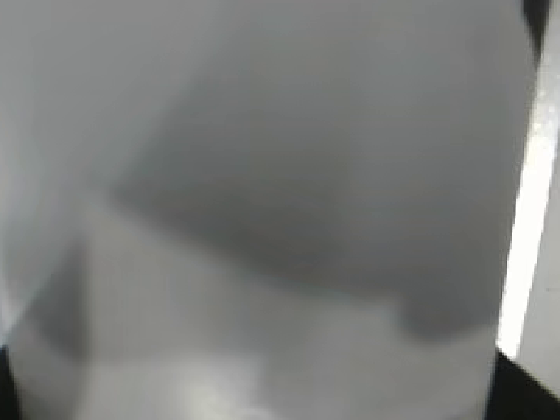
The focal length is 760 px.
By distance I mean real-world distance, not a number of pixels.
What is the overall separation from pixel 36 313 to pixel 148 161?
26mm

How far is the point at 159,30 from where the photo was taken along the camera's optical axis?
0.271 feet

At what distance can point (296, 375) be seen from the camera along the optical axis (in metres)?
0.098

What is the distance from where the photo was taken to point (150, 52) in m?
0.083

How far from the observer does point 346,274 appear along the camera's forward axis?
0.093 meters

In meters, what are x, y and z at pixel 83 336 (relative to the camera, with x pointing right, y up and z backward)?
(-0.025, -0.016, -0.097)

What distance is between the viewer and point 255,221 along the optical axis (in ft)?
0.296

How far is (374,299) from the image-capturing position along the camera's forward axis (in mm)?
94

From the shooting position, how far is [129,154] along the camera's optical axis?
88 millimetres

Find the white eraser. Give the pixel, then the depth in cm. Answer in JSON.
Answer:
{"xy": [251, 185], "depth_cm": 8.9}

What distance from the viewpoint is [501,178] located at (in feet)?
0.292

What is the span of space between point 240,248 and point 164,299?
0.012 m

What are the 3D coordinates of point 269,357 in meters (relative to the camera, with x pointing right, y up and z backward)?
(-0.001, -0.019, -0.097)

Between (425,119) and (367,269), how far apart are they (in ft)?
0.064
